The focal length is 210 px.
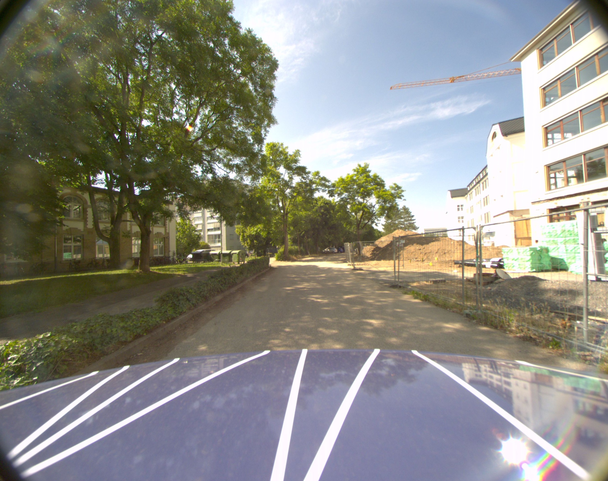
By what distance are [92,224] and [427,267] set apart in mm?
29279

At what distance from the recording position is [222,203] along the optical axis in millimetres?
8182

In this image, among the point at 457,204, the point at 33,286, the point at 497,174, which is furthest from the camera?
the point at 457,204

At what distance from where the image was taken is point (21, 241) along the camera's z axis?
8822mm

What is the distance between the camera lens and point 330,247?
174 ft

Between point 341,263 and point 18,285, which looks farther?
point 341,263

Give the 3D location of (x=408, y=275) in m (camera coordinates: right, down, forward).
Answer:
(6.24, 1.98, 12.97)

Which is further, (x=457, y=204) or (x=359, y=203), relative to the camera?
(x=457, y=204)

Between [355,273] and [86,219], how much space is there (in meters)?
24.3

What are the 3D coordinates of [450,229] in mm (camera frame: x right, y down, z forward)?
(53217, -5034, 78477)

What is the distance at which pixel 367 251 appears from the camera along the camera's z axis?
100 feet

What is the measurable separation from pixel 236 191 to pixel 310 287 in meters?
6.58

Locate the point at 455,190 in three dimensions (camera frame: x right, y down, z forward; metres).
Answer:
(50.64, -17.76, 71.92)

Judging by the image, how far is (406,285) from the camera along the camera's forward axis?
27.6 ft

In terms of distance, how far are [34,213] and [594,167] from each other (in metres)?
41.9

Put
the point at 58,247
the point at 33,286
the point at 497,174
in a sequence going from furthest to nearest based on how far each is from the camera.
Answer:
the point at 497,174 > the point at 58,247 > the point at 33,286

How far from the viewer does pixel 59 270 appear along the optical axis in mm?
17903

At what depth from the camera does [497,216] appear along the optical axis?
3581cm

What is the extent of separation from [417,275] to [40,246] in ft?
59.3

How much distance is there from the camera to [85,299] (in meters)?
7.06

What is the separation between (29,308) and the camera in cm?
594

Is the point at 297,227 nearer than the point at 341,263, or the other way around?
the point at 341,263

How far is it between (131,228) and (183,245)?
18994 mm
